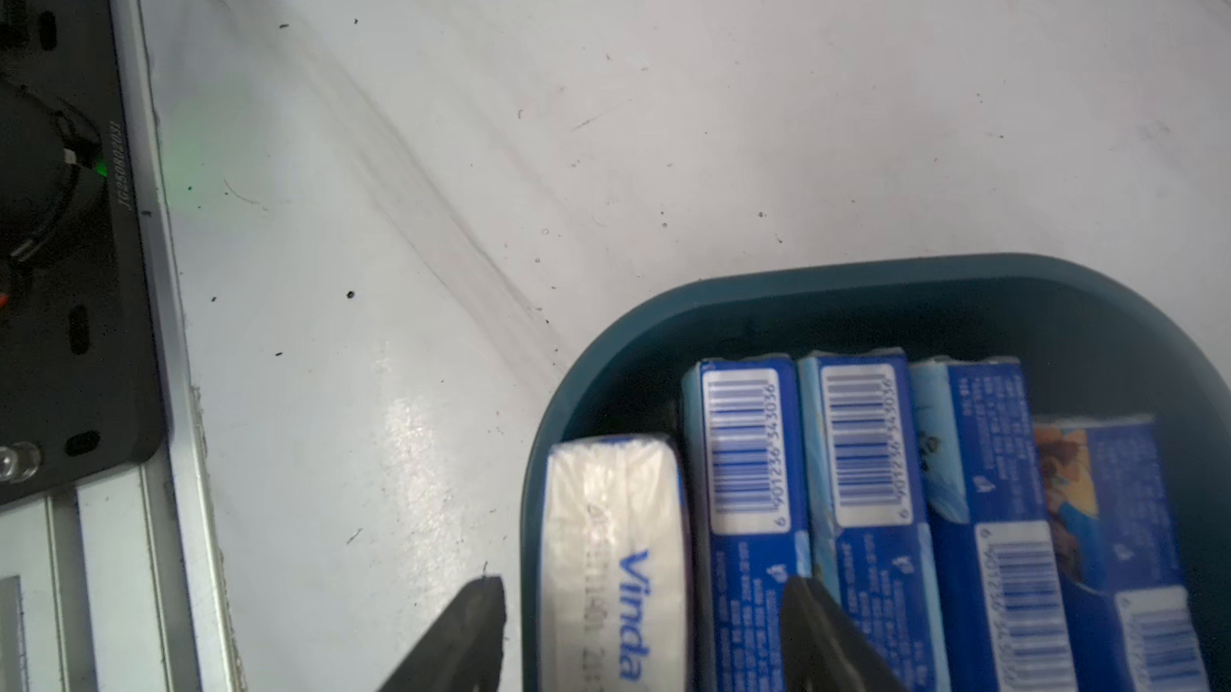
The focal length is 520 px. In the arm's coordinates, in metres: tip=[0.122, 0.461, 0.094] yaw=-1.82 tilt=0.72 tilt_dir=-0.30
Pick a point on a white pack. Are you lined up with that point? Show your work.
White pack: at (615, 531)
Where the gripper would land, going straight down: (647, 608)
Error right in the image: about -0.006 m
Error up in the image: about 0.013 m
Image right, in the arm's axes = (cos(yaw), sin(yaw)) = (cos(-1.82), sin(-1.82)) = (-0.247, -0.969)
Image up, in the arm's axes = (-sin(yaw), cos(yaw)) = (0.969, -0.247)
Move = error right * image right + error up * image up = -0.006 * (-0.247, -0.969) + 0.013 * (0.969, -0.247) = (0.014, 0.003) m
New position = tip + move = (0.122, 0.461) + (0.014, 0.003) = (0.136, 0.464) m
Length of the move = sqrt(0.014^2 + 0.003^2) = 0.014 m
Lined up (within 0.02 m)? 0.014 < 0.02, so yes
